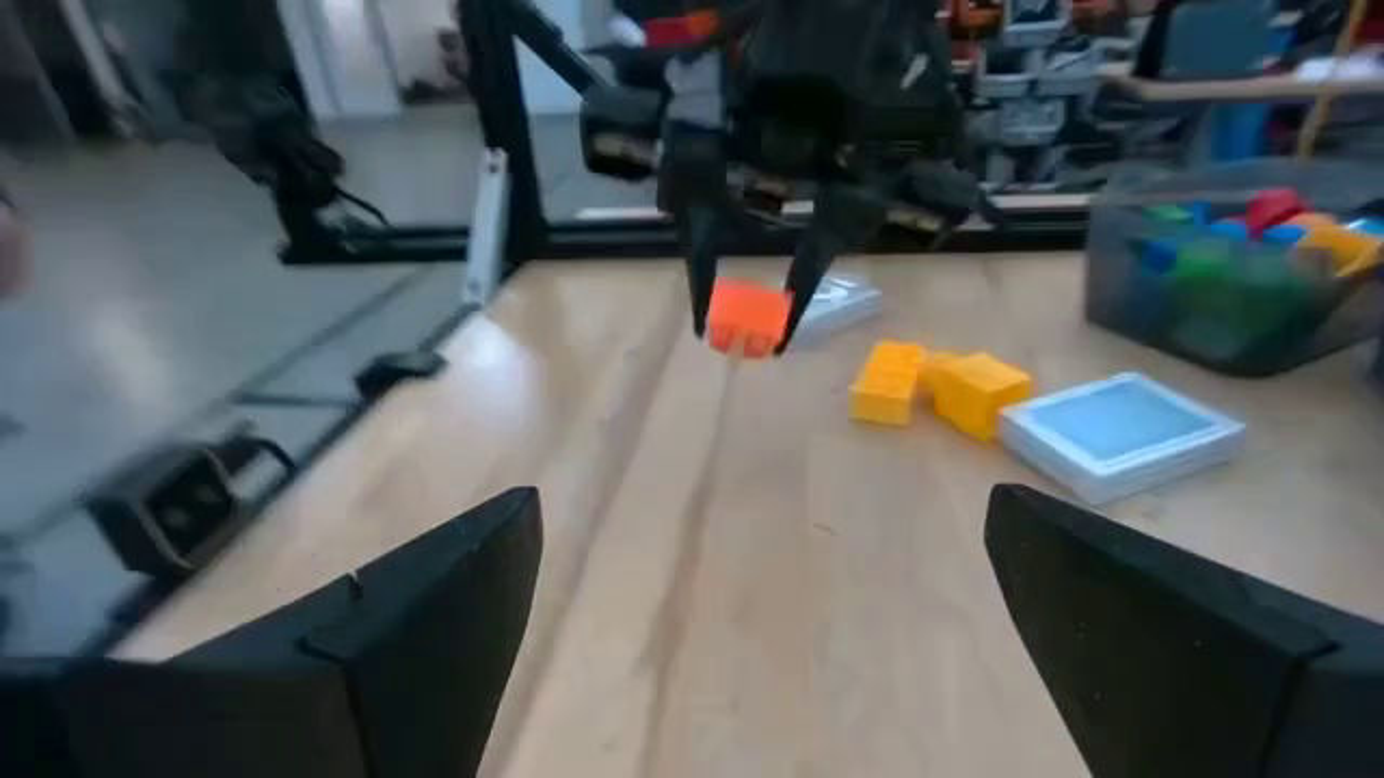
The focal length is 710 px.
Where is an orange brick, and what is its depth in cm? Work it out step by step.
Location: (747, 314)
Edge pixels: (710, 310), (784, 328)
Size in pixels = √((784 - 710)² + (328 - 310)²) = 76 px
Actual size ≈ 3.1 cm
Distance from the camera = focal length × actual size / size in pixels = 710 × 3.1 / 76 = 29.0 cm
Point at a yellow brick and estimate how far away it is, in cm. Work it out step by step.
Location: (978, 385)
Edge pixels: (942, 365), (1002, 408)
Size in pixels = √((1002 - 942)² + (408 - 365)²) = 74 px
Actual size ≈ 3.9 cm
Distance from the camera = focal length × actual size / size in pixels = 710 × 3.9 / 74 = 37.4 cm
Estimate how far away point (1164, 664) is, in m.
0.071
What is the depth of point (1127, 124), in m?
3.100
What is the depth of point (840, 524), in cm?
32.5
